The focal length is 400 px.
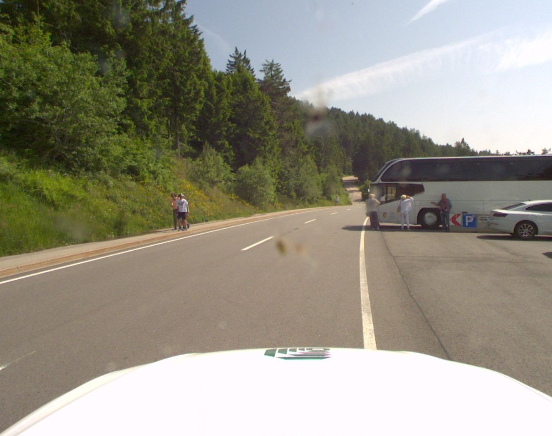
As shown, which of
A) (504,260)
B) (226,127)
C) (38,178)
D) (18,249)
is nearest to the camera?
(504,260)

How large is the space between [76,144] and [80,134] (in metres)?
1.81

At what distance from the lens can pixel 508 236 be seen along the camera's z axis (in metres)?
14.9

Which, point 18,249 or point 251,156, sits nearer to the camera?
point 18,249

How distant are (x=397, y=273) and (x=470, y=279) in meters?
1.32

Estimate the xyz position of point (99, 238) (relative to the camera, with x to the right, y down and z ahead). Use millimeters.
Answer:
(-6571, 744, 15343)

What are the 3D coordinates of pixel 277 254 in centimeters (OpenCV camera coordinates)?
(7, 94, 1075)

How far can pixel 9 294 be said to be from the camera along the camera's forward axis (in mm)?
6906

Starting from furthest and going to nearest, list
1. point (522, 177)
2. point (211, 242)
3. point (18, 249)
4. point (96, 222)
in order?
point (522, 177), point (96, 222), point (211, 242), point (18, 249)

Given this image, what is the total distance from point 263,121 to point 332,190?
3406 cm

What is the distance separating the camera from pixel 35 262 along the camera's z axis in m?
9.40

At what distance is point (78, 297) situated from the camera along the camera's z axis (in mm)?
6482

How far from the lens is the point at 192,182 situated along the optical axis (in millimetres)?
30711

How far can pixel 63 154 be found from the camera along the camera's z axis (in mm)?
17849

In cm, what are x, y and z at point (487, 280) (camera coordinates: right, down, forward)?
(381, 110, 716)

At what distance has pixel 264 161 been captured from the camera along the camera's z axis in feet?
146

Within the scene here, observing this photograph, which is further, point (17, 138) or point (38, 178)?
point (17, 138)

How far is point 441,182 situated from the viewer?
1838 centimetres

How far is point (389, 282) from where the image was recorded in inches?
282

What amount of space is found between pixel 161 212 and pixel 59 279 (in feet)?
42.4

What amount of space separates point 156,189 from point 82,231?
9.02 meters

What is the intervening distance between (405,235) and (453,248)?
3977 mm
